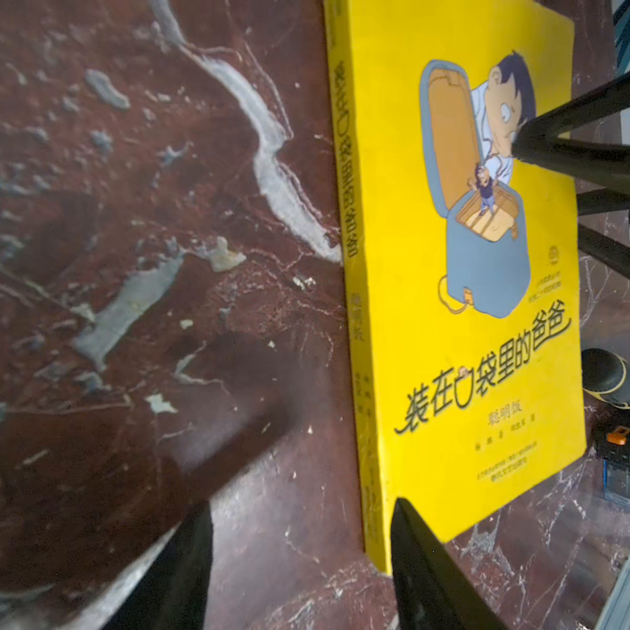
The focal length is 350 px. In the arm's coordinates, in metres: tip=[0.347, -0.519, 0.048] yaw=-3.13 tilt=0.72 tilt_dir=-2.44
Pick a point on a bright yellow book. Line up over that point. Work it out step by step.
Bright yellow book: pixel (457, 219)
Spot straight below the gripper: (261, 479)
Error right in the picture ≈ 0.078 m
Error up in the picture ≈ 0.084 m
Picture right, in the arm's axes = (cos(yaw), sin(yaw)) = (cos(-3.13), sin(-3.13)) = (-1.000, -0.012)
Picture up, in the arm's axes = (-sin(yaw), cos(yaw)) = (0.012, -1.000)
Move = error right * picture right + error up * picture up = 0.078 * (-1.000, -0.012) + 0.084 * (0.012, -1.000) = (-0.077, -0.085) m
New position = tip + move = (0.347, -0.519) + (-0.077, -0.085) = (0.270, -0.604) m
Distance to move = sqrt((-0.077)^2 + (-0.085)^2) = 0.115 m
Lined up before moving (within 0.02 m)? 0.115 >= 0.02, so no
